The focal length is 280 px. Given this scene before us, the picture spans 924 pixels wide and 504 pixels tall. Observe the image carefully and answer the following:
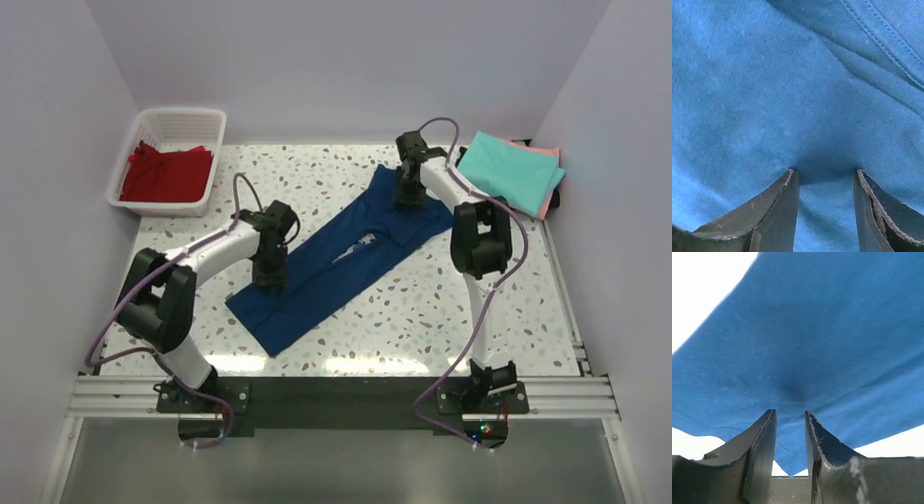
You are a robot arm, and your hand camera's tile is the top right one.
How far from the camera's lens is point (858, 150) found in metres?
0.135

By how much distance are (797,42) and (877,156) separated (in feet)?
0.214

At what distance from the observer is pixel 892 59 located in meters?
0.119

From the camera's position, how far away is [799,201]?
0.149 metres

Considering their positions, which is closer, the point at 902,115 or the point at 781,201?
the point at 781,201

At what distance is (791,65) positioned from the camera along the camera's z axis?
121 millimetres

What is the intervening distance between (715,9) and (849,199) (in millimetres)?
110

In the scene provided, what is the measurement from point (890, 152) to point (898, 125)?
0.55 inches

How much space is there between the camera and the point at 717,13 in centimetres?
11.5

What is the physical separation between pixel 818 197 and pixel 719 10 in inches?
3.94

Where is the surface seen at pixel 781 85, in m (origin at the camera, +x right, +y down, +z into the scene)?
(-0.007, -0.017, 0.125)

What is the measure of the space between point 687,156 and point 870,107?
90 mm

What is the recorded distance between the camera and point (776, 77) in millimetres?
123

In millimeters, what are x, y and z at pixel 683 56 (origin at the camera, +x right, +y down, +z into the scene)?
(-47, -29, 123)

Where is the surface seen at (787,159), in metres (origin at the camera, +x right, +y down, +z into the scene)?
(-0.005, 0.017, 0.140)

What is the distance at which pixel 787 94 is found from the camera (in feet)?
0.413

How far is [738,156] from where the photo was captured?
14.1cm

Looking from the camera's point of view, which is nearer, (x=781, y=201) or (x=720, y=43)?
(x=781, y=201)

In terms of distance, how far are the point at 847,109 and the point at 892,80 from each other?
0.078 ft

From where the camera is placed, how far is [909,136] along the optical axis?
129 millimetres
